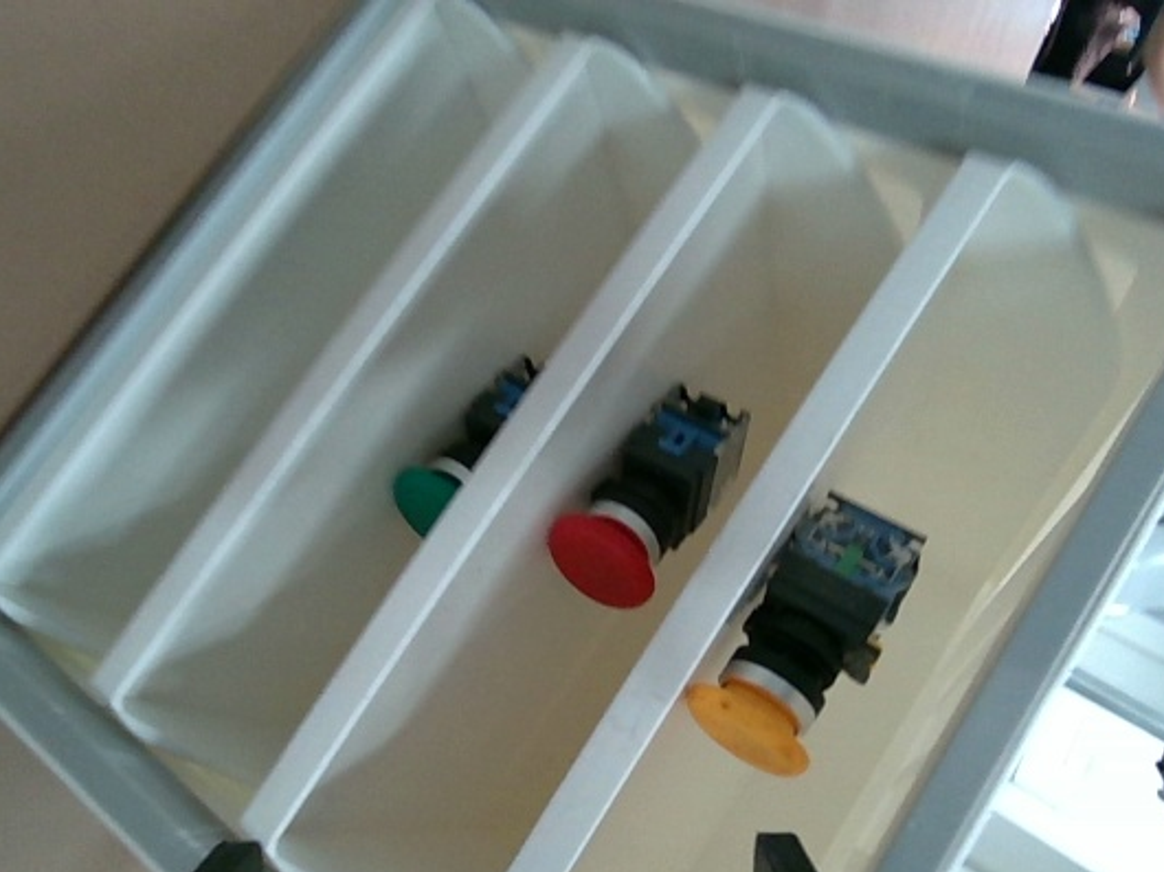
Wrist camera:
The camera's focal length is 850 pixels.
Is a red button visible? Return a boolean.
true
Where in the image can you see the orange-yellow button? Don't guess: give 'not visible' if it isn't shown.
(756, 721)
